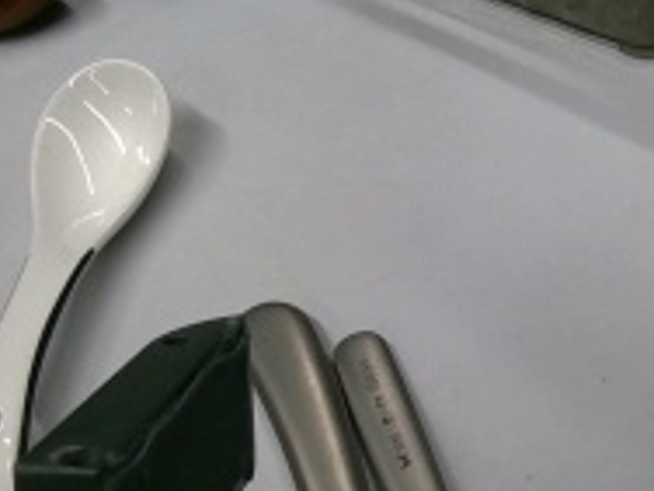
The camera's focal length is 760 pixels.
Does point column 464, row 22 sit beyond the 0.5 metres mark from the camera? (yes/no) No
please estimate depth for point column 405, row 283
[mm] Around 180 millimetres
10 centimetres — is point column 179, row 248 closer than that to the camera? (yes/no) No
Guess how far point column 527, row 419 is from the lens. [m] Around 0.146 metres
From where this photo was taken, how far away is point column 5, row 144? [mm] Around 270 millimetres
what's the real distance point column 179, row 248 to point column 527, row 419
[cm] Around 10.7 centimetres
